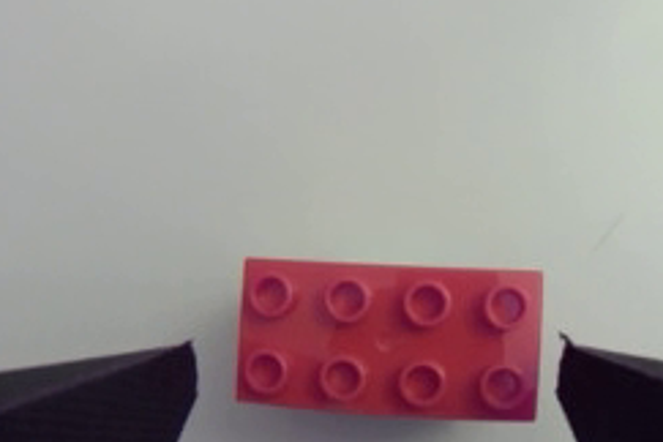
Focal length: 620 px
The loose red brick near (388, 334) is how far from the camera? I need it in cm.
Around 12.5 cm
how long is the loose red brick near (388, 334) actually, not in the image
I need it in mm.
Around 63 mm
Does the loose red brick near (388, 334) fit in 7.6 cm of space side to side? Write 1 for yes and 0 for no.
1
